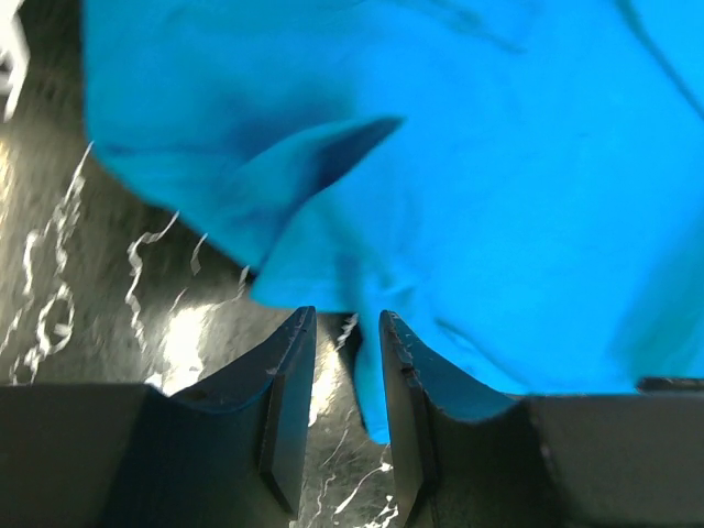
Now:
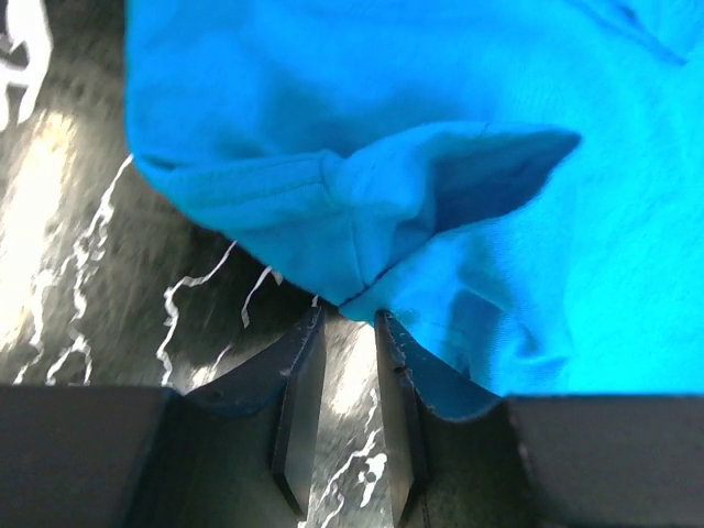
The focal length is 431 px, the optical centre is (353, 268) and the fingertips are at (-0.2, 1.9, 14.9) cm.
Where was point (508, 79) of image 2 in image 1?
[370, 73]
